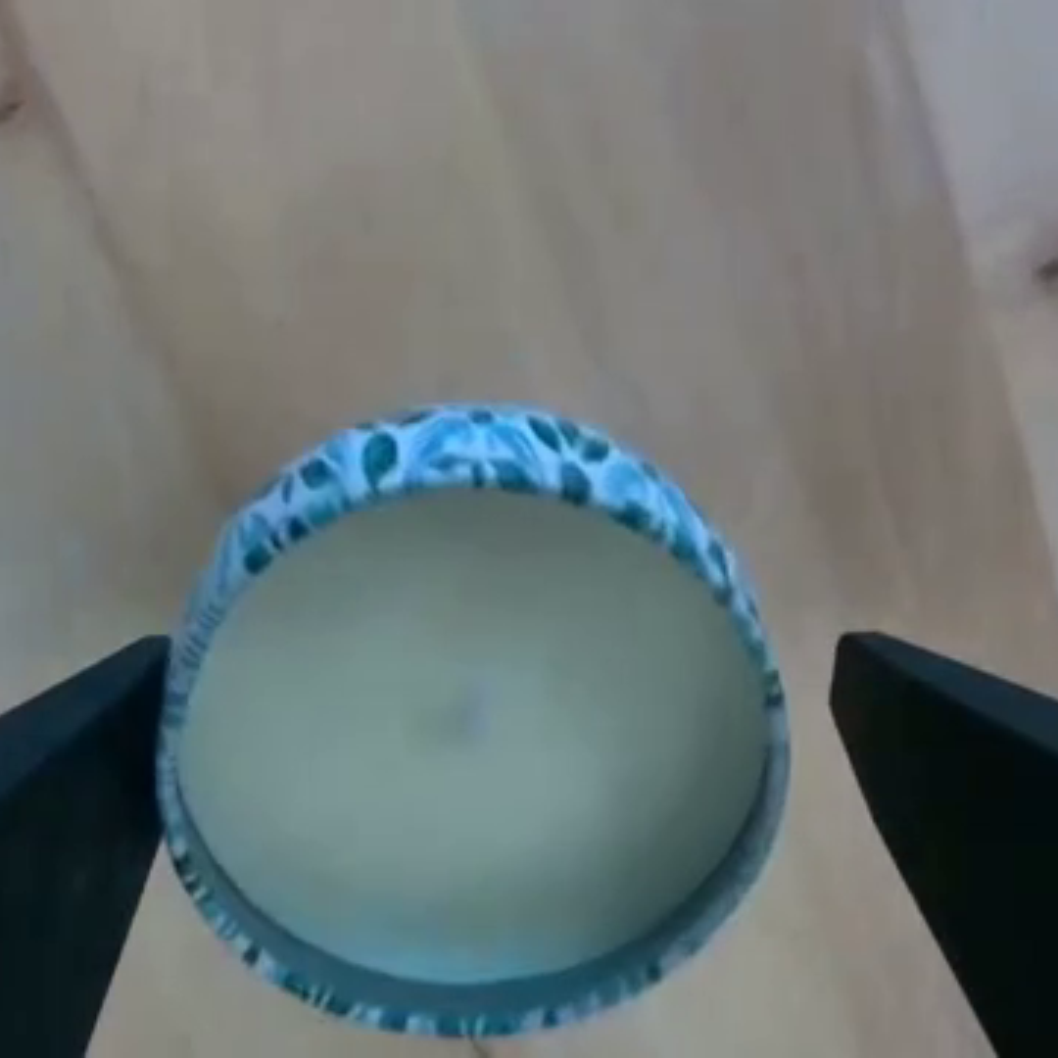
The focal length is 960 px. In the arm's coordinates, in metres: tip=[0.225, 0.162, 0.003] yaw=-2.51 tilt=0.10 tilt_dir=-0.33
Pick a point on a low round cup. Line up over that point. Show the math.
Low round cup: pixel (445, 445)
Going straight down, the gripper lands at: (538, 691)
Gap right in the image ~ -0.011 m
Gap up in the image ~ 0.031 m
Image right, in the arm's axes = (cos(yaw), sin(yaw)) = (cos(-2.51), sin(-2.51)) = (-0.807, -0.590)
Image up, in the arm's axes = (-sin(yaw), cos(yaw)) = (0.590, -0.807)
Move = gap right * image right + gap up * image up = -0.011 * (-0.807, -0.590) + 0.031 * (0.590, -0.807) = (0.027, -0.019) m
Target = tip + move = (0.225, 0.162) + (0.027, -0.019) = (0.252, 0.143) m
Length of the move = sqrt(0.027**2 + (-0.019)**2) = 0.033 m
Already lined up (within 0.02 m)? 0.033 >= 0.02, so no
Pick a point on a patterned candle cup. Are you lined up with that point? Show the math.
Patterned candle cup: pixel (471, 768)
Going straight down, the gripper lands at: (538, 691)
Gap right in the image ~ -0.008 m
Gap up in the image ~ -0.005 m
Image right, in the arm's axes = (cos(yaw), sin(yaw)) = (cos(-2.51), sin(-2.51)) = (-0.807, -0.590)
Image up, in the arm's axes = (-sin(yaw), cos(yaw)) = (0.590, -0.807)
Move = gap right * image right + gap up * image up = -0.008 * (-0.807, -0.590) + (-0.005) * (0.590, -0.807) = (0.004, 0.009) m
Target = tip + move = (0.225, 0.162) + (0.004, 0.009) = (0.229, 0.171) m
Length of the move = sqrt(0.004**2 + 0.009**2) = 0.010 m
Lined up (within 0.02 m)? 0.010 < 0.02, so yes
